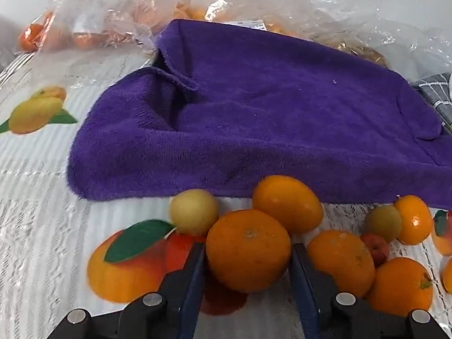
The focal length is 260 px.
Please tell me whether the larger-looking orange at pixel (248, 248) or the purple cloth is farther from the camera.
the purple cloth
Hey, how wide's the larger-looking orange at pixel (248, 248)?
3.7cm
